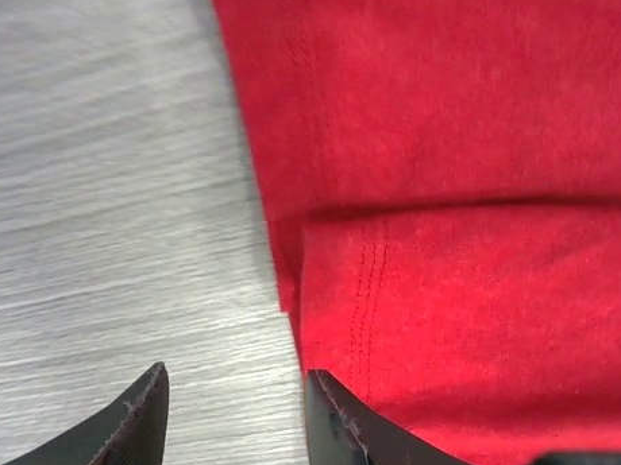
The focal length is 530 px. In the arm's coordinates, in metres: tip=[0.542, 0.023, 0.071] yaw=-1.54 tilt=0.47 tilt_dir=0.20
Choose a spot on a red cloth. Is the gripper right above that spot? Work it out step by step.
Red cloth: at (469, 146)
Going straight down, the gripper lands at: (252, 306)
Offset right in the image ≈ 0.066 m
Offset up in the image ≈ 0.058 m
Image right, in the arm's axes = (cos(yaw), sin(yaw)) = (cos(-1.54), sin(-1.54)) = (0.031, -1.000)
Image up, in the arm's axes = (-sin(yaw), cos(yaw)) = (1.000, 0.031)
Move = offset right * image right + offset up * image up = 0.066 * (0.031, -1.000) + 0.058 * (1.000, 0.031) = (0.060, -0.064) m
Target = tip + move = (0.542, 0.023) + (0.060, -0.064) = (0.602, -0.041) m
Distance to move = sqrt(0.060^2 + (-0.064)^2) = 0.088 m
Lined up (within 0.02 m)? 0.088 >= 0.02, so no
